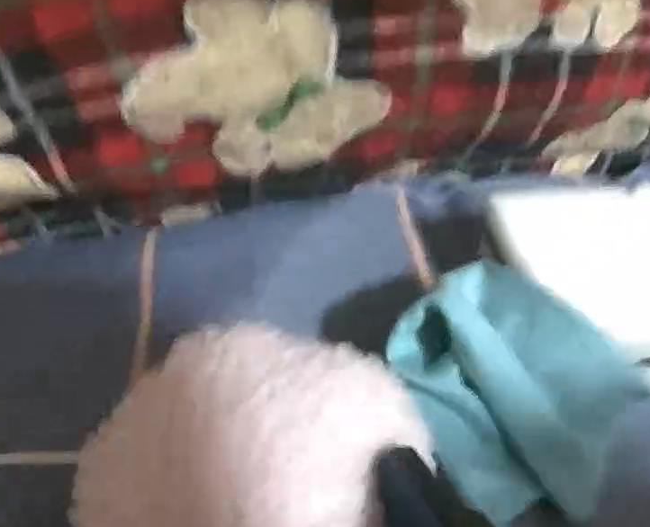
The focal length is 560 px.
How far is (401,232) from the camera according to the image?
0.19 m

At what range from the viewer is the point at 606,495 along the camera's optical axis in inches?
5.06

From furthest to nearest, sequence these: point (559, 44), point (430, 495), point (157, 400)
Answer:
point (559, 44), point (157, 400), point (430, 495)

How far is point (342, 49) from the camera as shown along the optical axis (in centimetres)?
14.7

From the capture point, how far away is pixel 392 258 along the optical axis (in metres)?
0.18

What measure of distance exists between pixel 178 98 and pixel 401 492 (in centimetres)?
11.6

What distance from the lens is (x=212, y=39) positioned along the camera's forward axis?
5.27 inches

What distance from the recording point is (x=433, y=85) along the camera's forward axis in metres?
0.17

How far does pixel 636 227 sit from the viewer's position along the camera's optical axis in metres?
0.16

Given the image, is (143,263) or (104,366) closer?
(104,366)

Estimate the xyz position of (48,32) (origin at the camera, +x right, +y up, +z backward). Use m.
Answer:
(-0.066, 0.060, -0.117)

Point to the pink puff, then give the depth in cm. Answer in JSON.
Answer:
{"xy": [239, 495], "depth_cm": 9.7}

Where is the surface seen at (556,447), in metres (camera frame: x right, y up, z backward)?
(0.059, -0.042, -0.121)

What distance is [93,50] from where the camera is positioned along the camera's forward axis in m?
0.13

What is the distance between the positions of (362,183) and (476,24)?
72 mm

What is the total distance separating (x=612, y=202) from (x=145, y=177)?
154 mm

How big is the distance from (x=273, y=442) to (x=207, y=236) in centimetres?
9.8

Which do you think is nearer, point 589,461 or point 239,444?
point 239,444
